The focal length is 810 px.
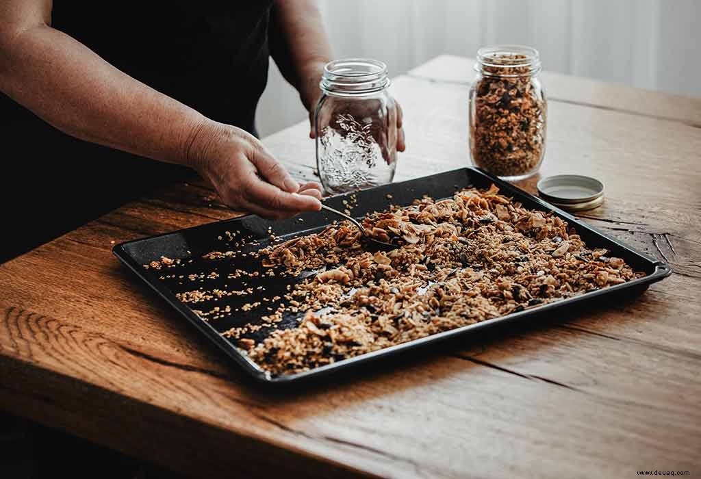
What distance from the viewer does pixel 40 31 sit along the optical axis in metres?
1.22

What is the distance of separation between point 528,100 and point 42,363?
89 centimetres

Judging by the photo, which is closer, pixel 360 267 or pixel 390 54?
pixel 360 267

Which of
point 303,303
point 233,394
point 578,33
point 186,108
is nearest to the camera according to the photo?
point 233,394

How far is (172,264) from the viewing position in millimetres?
1174

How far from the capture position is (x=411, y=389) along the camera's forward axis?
90 cm

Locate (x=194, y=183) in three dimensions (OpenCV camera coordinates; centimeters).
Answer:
(-29, -10, 149)

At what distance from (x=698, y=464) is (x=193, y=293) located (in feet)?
2.08

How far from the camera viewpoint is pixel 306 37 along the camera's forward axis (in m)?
1.68

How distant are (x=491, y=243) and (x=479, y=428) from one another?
1.28 ft

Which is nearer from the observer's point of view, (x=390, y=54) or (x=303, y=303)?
(x=303, y=303)

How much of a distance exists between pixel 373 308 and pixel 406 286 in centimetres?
6

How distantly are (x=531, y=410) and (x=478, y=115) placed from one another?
702mm

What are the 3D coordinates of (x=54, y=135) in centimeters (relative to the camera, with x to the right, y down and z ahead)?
(-56, -20, 153)

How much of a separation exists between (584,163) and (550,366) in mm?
688

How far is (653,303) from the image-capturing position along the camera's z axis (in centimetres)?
105

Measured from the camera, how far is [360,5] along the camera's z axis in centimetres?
301

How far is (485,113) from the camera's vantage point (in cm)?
142

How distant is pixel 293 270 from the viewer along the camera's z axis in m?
1.14

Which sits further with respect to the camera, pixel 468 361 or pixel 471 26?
pixel 471 26

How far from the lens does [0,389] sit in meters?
1.00

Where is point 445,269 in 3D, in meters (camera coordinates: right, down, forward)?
(0.13, 0.04, 1.12)

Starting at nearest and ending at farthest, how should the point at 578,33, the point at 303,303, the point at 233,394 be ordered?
the point at 233,394 < the point at 303,303 < the point at 578,33
